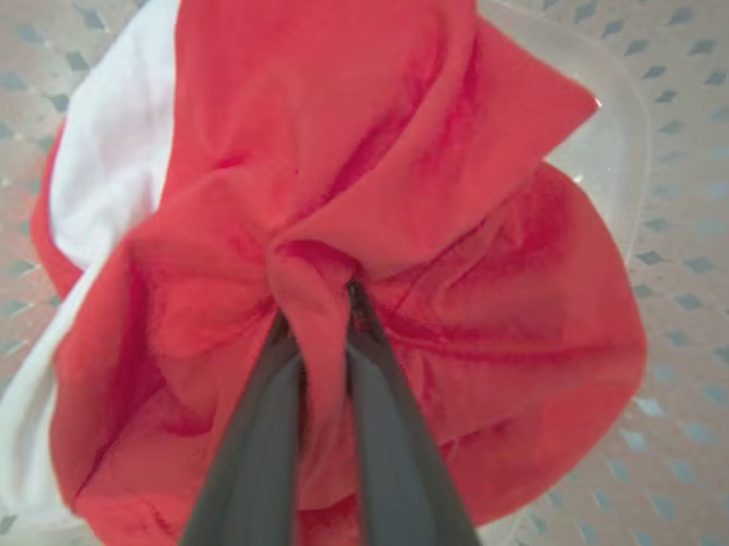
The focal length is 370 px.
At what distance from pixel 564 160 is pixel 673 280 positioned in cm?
6.2

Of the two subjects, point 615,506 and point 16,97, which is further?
point 615,506

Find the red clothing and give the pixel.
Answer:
[459, 318]

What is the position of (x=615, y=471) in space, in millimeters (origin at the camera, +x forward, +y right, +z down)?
(127, 83, 66)

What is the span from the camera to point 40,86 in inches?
3.73

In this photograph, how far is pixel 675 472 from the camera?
110 mm

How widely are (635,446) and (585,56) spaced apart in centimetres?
13.8

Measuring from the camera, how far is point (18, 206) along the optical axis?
4.03 inches

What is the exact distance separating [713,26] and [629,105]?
34 millimetres

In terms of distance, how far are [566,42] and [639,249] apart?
81mm

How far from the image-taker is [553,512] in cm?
14.0

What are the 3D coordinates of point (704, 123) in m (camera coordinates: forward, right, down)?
(0.116, 0.105, -0.046)

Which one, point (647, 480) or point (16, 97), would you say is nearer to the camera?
point (16, 97)

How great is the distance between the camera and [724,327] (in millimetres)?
106

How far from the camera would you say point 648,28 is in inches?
4.73

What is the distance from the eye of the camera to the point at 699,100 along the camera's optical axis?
4.59 inches

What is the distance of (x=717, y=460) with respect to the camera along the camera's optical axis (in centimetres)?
10.1
